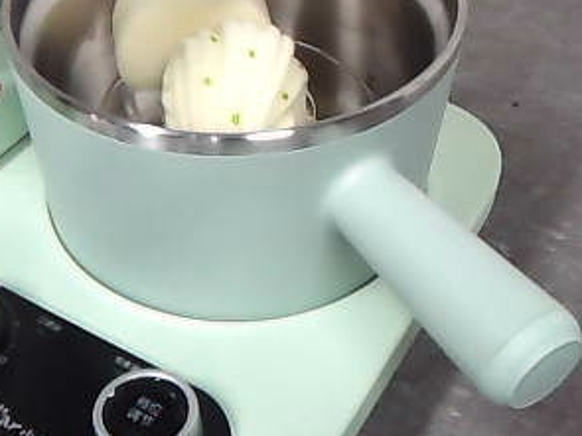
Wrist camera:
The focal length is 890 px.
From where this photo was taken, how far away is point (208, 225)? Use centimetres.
It's about 28.0 centimetres away.
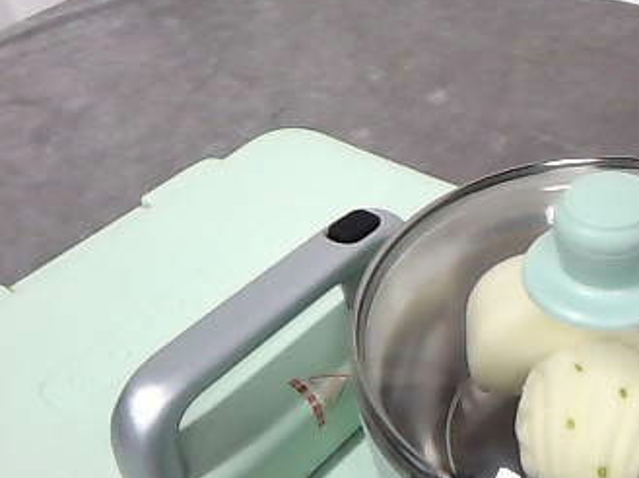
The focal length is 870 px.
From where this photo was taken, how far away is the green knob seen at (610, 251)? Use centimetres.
It's about 22.9 centimetres away.
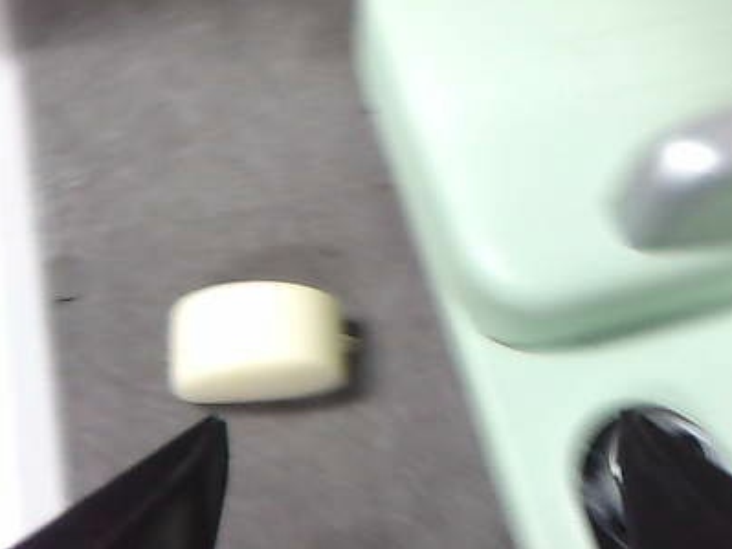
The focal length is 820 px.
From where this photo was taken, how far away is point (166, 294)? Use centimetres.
It's about 34.7 centimetres away.
